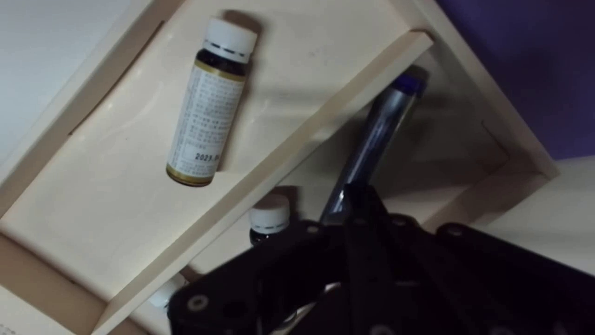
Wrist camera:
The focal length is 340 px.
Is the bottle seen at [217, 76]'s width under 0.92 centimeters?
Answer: No.
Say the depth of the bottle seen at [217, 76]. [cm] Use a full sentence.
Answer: The bottle seen at [217, 76] sits 14.8 centimeters from the camera.
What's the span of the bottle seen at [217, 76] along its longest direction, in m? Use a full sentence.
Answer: The maximum extent of the bottle seen at [217, 76] is roughly 0.076 meters.
